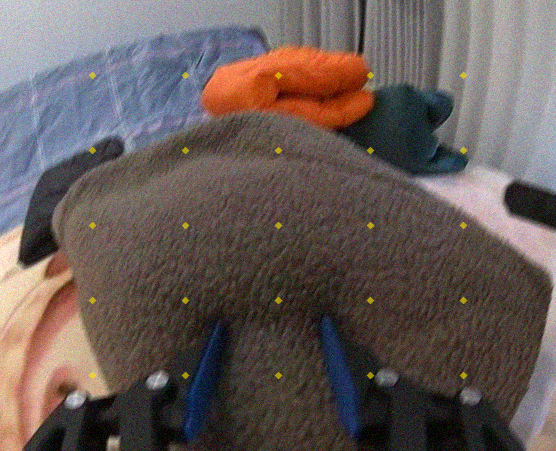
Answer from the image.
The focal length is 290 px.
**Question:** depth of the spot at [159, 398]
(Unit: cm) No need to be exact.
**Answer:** The spot at [159, 398] sits 6 cm from the camera.

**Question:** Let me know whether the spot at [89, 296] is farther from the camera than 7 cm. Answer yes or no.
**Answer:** Yes.

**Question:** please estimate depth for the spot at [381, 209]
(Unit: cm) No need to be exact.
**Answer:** The image puts the spot at [381, 209] at a depth of 13 cm.

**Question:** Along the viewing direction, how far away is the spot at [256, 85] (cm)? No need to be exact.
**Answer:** The depth of the spot at [256, 85] is 35 cm.

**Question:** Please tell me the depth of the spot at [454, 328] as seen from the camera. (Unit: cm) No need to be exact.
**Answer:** The spot at [454, 328] has a depth from the camera of 10 cm.

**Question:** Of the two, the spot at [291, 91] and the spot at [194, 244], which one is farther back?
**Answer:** Between the spot at [291, 91] and the spot at [194, 244], the greater distance from the camera belongs to the spot at [291, 91].

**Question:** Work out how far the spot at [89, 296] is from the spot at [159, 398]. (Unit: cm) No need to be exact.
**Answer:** The spot at [159, 398] lies at a distance from the spot at [89, 296] of about 9 cm.

